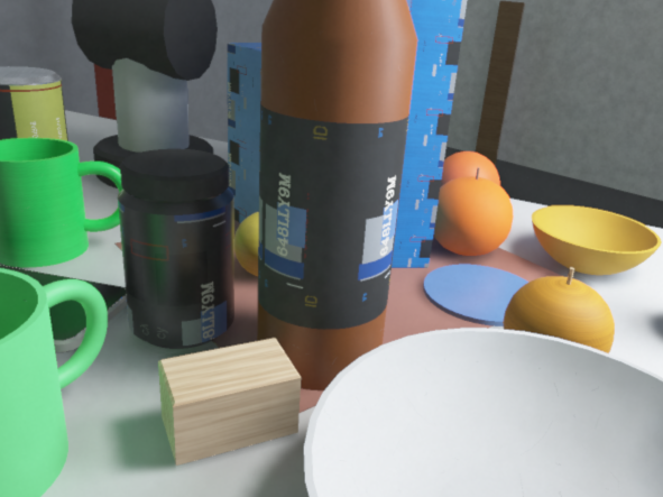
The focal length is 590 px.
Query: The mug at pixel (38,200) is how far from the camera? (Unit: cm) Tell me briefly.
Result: Close to 42.7 cm.
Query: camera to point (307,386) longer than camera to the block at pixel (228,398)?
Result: yes
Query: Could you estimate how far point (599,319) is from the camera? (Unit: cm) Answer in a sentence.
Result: The camera is 32.6 cm from point (599,319).
